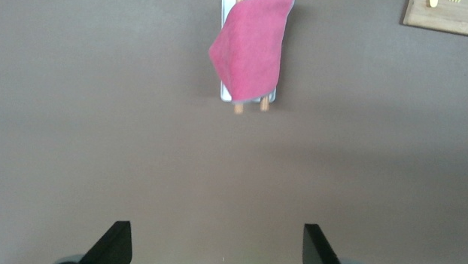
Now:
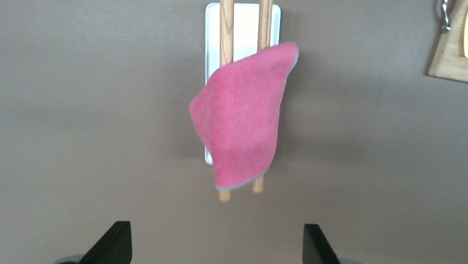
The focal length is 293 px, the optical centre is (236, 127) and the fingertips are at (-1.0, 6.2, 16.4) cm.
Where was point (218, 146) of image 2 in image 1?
[234, 66]
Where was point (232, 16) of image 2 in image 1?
out of view
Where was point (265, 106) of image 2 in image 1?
[270, 37]
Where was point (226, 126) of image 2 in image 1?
[241, 49]
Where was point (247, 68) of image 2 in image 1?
[256, 4]
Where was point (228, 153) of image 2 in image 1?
[242, 71]
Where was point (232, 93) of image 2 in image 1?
[245, 23]
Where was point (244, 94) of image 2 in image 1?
[254, 25]
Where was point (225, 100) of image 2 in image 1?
[240, 28]
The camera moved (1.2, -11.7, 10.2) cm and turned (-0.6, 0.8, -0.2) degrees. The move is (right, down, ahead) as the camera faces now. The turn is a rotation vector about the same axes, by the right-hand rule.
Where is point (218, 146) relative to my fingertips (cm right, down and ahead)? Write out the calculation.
Match in image 1: (234, 66)
Lens distortion: small
Without the rotation = (234, 66) rotated by (0.6, -0.8, 0.2) degrees = (230, 63)
Disparity in y = 63 - 146 = -83 px
Pixels from centre = 63 - 127 = -64 px
Depth = (focal length * move down - pixels from centre * move ahead) / disparity = (293 * (-11.7) - (-64) * 10.2) / (-83) = (-3428.1 - (-652.8)) / (-83) = -2775.3 / (-83) = 33.4 cm
Right of the camera = (x - centre x) * depth / focal length = (218 - 236) * 33.4 / 293 = -2.1 cm
Down from the camera = (y - centre y) * depth / focal length = (146 - 127) * 33.4 / 293 = 2.2 cm
Offset = (right, down, depth) - fingertips = (-2.1, 2.2, 33.4) - (-1.0, 6.2, 16.4) = (-1.1, -4.0, 17.0) cm
Is that point where the fingertips would close? no
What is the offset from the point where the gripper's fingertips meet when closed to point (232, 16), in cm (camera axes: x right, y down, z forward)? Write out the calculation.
Match in image 1: out of view, so can't triangulate
Depth: about 30.3 cm
Right of the camera = (x - centre x) * depth / focal length = (232 - 236) * 30.3 / 293 = -0.4 cm
Down from the camera = (y - centre y) * depth / focal length = (16 - 127) * 30.3 / 293 = -11.5 cm
Offset = (right, down, depth) - fingertips = (-0.4, -11.5, 30.3) - (-1.0, 6.2, 16.4) = (0.6, -17.7, 13.9) cm
Is that point where the fingertips would close? no
